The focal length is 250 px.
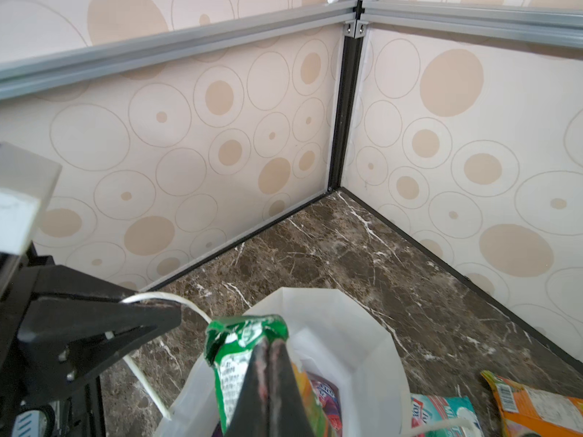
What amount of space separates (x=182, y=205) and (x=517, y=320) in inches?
28.14

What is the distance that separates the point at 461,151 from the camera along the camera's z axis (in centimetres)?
50.1

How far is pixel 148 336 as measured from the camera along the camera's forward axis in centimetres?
15.7

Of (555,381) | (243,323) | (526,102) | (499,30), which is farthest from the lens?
(555,381)

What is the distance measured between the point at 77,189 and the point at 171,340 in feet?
1.031

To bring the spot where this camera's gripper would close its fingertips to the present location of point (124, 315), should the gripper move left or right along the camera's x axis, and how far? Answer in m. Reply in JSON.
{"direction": "left", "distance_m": 0.089}

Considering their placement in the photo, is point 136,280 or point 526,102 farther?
point 136,280

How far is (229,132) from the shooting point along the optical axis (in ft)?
1.668

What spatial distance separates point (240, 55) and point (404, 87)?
342 millimetres

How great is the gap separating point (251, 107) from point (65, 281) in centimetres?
45.9

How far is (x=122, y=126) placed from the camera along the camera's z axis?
0.380 meters

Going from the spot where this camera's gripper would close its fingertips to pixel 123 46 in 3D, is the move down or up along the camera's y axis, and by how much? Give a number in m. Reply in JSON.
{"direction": "up", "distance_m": 0.271}

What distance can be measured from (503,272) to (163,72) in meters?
0.727

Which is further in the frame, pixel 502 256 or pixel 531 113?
pixel 502 256

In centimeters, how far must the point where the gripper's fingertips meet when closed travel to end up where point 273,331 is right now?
0.9

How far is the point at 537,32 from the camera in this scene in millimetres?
342

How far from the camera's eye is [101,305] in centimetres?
13.1

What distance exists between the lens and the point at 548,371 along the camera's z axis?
457 mm

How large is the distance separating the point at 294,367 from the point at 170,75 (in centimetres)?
44.8

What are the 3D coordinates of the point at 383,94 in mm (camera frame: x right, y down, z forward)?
(206, -264, 575)

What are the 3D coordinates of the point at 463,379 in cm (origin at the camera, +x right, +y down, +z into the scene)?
(28.8, 25.5, 44.3)

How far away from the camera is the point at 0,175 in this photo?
0.074 meters

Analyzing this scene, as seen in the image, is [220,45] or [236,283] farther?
[236,283]

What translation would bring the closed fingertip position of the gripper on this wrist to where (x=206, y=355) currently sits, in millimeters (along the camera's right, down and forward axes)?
(-28, 7, 11)

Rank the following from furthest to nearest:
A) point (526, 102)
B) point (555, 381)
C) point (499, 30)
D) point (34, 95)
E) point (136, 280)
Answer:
point (136, 280)
point (555, 381)
point (526, 102)
point (499, 30)
point (34, 95)

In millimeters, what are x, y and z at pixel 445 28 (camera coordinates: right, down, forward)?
(243, -284, 412)

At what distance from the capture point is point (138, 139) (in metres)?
0.406
